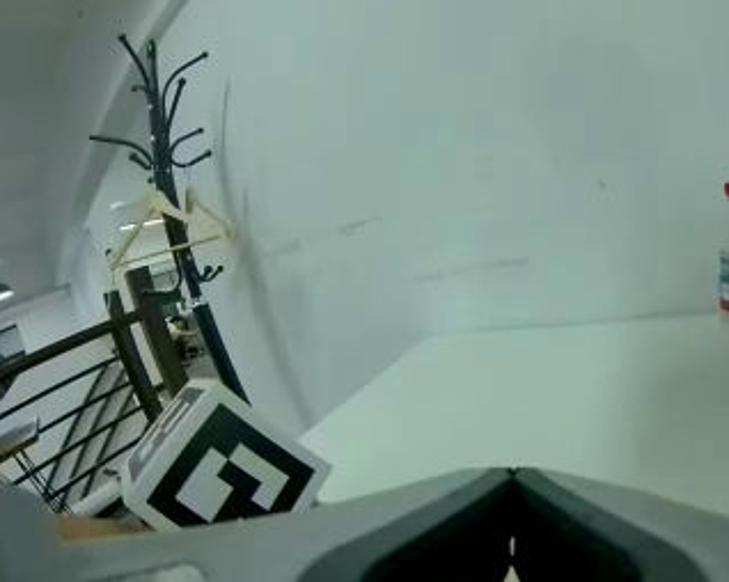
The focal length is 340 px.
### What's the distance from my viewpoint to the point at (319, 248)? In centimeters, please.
99.9 centimeters.

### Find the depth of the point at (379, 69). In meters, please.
Around 0.724 meters.

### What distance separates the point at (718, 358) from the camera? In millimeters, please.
The depth is 283 millimeters.

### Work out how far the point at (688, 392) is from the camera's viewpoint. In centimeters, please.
Estimated at 26.6 centimeters.

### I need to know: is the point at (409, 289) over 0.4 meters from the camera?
yes

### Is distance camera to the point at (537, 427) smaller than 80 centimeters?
yes

